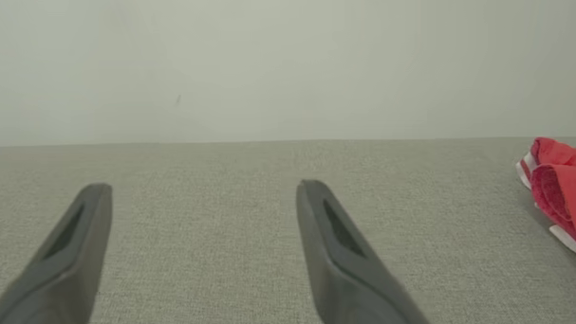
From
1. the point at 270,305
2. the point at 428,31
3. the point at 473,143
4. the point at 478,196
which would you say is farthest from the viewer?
the point at 428,31

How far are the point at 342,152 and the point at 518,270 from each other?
0.611 ft

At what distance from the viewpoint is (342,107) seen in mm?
632

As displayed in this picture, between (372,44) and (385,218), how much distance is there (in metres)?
0.308

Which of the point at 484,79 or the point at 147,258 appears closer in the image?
the point at 147,258

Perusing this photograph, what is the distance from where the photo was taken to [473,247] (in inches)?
12.66

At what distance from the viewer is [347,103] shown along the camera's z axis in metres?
0.629

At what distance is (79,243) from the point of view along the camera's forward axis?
88 millimetres

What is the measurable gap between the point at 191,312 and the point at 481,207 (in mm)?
224

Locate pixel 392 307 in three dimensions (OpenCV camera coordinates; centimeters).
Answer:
(1.6, 2.3, 7.8)

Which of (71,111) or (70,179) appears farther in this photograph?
(71,111)

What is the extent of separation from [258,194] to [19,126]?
48.7cm

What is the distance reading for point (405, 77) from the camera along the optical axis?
0.608 m

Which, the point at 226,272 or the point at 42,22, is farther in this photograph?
the point at 42,22

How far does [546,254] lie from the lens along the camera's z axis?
1.045 feet

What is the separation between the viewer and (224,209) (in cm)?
35.0

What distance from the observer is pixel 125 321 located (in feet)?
0.834

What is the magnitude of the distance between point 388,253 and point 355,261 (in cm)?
23.5

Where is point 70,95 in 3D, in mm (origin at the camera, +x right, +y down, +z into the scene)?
(-312, -96, 634)

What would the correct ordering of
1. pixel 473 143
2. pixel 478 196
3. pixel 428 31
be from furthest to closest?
1. pixel 428 31
2. pixel 473 143
3. pixel 478 196

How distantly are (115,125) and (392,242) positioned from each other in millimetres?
474

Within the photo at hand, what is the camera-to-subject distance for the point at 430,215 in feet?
1.160

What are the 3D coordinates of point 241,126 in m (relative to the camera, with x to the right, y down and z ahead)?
(-0.066, -0.050, 0.652)
